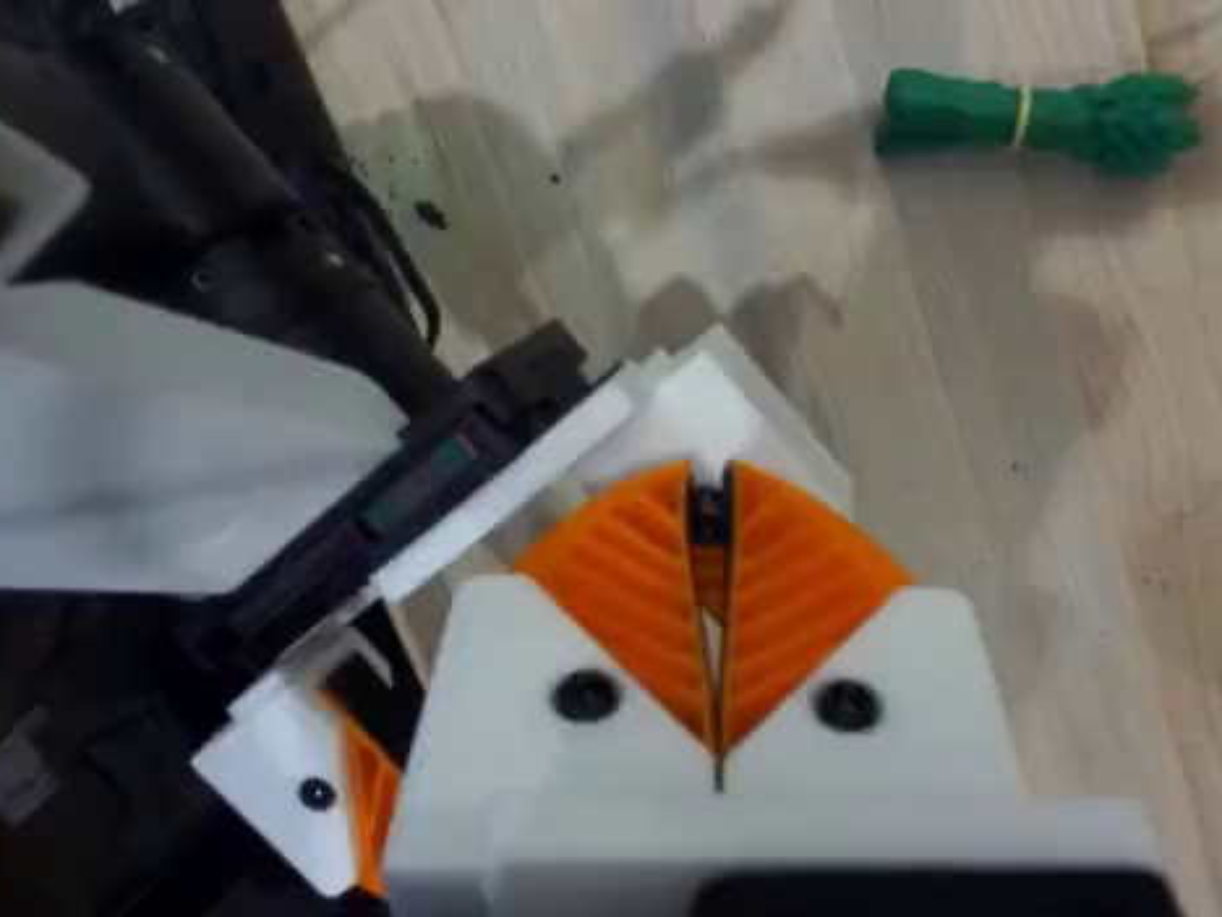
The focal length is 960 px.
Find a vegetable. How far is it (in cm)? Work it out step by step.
Position in the image: (1035, 118)
Endpoints: (878, 121), (1199, 124)
Size in the image = √((1199 − 878)² + (124 − 121)²) = 321 px
Actual size ≈ 10.0 cm
Depth = focal length × actual size / size in the image = 960 × 10.0 / 321 = 29.9 cm
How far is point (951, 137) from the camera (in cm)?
32.0
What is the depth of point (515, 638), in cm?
13.6
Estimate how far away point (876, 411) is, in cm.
36.9
